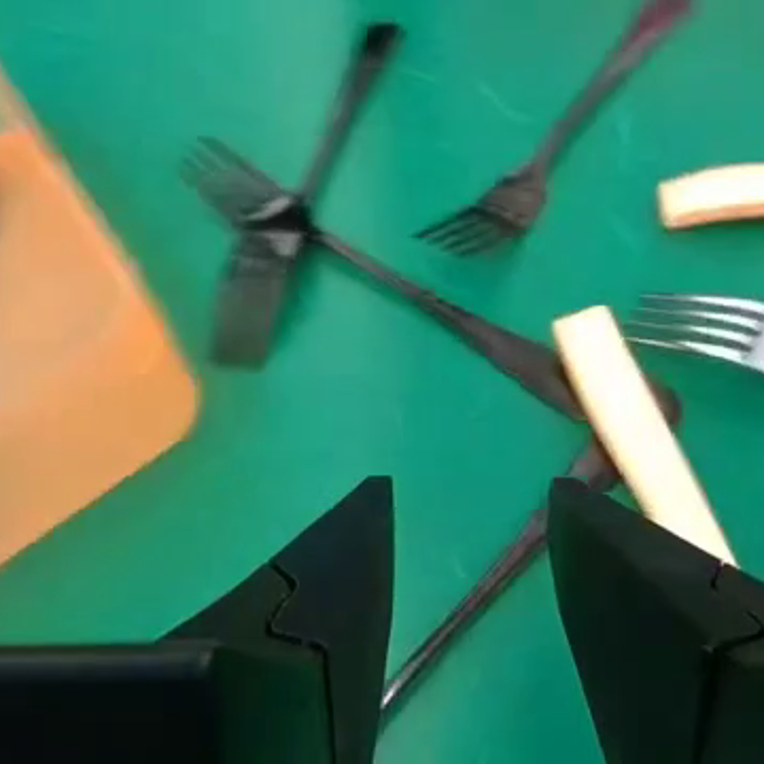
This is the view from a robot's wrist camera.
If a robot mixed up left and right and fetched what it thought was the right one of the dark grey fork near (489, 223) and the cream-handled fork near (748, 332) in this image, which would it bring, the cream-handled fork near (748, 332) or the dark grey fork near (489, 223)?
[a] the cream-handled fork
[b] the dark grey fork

b

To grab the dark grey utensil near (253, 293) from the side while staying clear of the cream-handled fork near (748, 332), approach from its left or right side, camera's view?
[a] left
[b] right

a

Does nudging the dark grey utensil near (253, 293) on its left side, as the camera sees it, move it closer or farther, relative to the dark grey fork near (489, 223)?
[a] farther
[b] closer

b

